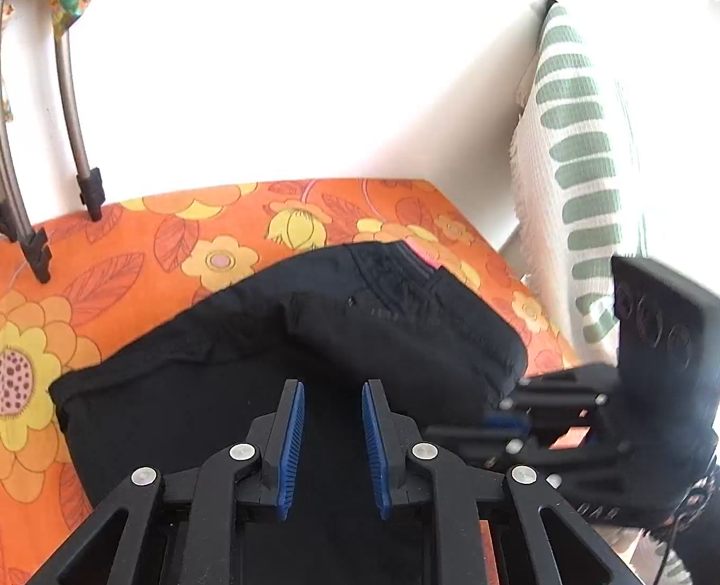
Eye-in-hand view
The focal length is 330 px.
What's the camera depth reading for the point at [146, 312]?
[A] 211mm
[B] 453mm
A
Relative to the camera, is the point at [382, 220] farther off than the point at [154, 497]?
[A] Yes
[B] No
A
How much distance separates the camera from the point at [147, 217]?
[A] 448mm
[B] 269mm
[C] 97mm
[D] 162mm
B
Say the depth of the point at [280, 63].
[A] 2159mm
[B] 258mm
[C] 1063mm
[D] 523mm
B
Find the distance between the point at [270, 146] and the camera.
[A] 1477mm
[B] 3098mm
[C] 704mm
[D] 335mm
D
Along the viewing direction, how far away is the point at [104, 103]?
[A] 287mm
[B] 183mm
B
